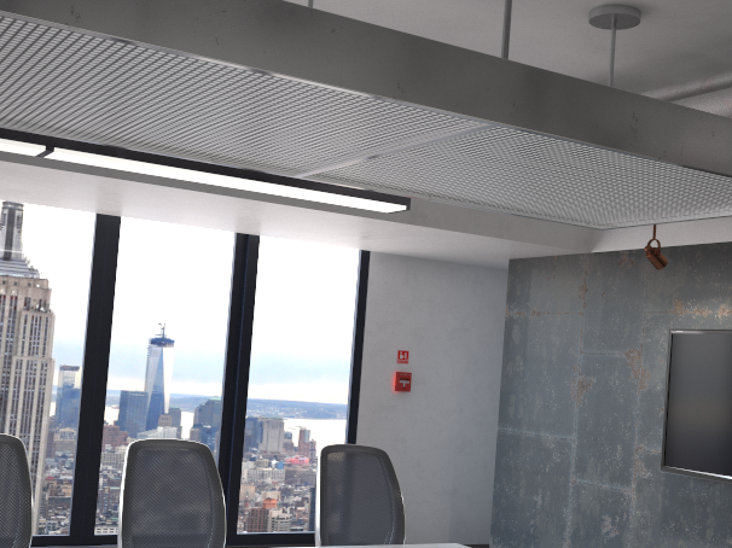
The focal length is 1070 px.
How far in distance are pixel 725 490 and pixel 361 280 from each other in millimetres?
3669

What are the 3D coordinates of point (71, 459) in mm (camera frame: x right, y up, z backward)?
(-2213, -1395, -8030)

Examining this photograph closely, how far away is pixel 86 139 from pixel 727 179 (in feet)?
7.55

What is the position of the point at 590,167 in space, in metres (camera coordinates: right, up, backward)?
(0.79, 0.38, -3.79)

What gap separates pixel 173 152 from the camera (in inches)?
160

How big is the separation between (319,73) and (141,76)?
1.72 feet

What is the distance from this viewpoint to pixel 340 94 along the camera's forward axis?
304 centimetres

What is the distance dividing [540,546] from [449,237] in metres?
2.52

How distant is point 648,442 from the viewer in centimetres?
737

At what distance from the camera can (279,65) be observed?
9.19 feet

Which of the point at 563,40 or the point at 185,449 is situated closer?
the point at 185,449

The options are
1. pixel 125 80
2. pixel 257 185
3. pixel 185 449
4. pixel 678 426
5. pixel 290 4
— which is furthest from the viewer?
pixel 678 426

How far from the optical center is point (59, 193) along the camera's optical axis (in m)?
7.08

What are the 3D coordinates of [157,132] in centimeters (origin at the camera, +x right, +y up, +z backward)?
(-72, 49, -375)

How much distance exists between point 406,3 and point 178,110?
2.24m

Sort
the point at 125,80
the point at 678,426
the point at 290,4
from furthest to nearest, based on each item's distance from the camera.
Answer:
the point at 678,426, the point at 125,80, the point at 290,4

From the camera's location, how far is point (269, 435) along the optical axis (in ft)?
28.8

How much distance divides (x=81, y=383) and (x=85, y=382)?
0.09ft

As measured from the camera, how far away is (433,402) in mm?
9560

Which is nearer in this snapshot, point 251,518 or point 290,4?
point 290,4

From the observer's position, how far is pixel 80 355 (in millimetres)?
8093

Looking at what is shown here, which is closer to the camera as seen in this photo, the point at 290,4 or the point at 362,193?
the point at 290,4

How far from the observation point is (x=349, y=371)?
9188 millimetres
